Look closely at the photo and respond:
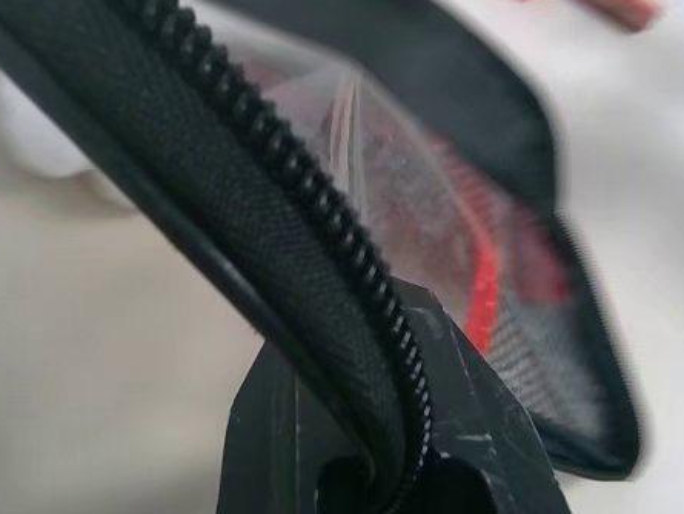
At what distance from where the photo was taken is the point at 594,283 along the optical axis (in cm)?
25.4

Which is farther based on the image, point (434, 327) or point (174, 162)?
point (434, 327)

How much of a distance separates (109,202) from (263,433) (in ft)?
0.408

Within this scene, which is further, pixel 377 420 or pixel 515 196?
pixel 515 196

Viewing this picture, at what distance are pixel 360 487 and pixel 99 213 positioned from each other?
0.130 meters

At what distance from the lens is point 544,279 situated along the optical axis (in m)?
0.237

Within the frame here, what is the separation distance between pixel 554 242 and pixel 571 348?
51 mm

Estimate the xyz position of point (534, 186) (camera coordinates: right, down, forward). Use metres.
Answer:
(0.085, -0.031, 0.275)

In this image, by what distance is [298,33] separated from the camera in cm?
24.3

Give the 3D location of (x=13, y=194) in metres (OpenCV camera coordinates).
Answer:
(-0.088, -0.017, 0.156)

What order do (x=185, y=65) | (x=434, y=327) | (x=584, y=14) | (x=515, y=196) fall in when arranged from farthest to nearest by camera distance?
(x=584, y=14), (x=515, y=196), (x=434, y=327), (x=185, y=65)

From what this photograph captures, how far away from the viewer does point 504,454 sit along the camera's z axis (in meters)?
0.063

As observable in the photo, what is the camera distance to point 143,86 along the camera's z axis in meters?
0.049

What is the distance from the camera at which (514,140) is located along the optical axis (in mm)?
292

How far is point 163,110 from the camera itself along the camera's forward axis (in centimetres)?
5.0

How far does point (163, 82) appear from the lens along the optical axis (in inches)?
1.96

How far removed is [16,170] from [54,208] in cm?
1.5

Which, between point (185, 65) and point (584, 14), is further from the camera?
point (584, 14)

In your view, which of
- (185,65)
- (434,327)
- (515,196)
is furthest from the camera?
(515,196)

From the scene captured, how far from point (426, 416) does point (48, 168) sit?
0.140 metres

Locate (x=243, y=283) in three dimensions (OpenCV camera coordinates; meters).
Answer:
(-0.009, 0.002, 0.054)

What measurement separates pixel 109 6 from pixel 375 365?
38 mm

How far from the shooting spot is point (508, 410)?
0.070 meters
